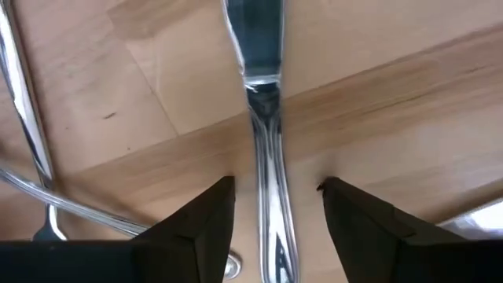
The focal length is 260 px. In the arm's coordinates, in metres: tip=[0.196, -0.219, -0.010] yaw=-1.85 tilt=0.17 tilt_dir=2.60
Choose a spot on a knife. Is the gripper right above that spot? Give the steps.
Knife: pixel (266, 158)
Where the gripper would land: (276, 188)
Error right in the image ~ -0.005 m
Error up in the image ~ 0.016 m
Image right, in the arm's axes = (cos(yaw), sin(yaw)) = (cos(-1.85), sin(-1.85)) = (-0.276, -0.961)
Image up, in the arm's axes = (-sin(yaw), cos(yaw)) = (0.961, -0.276)
Move = error right * image right + error up * image up = -0.005 * (-0.276, -0.961) + 0.016 * (0.961, -0.276) = (0.017, 0.000) m
New position = tip + move = (0.196, -0.219) + (0.017, 0.000) = (0.213, -0.219) m
Length of the move = sqrt(0.017**2 + 0.000**2) = 0.017 m
Lined up (within 0.02 m)? 0.017 < 0.02, so yes
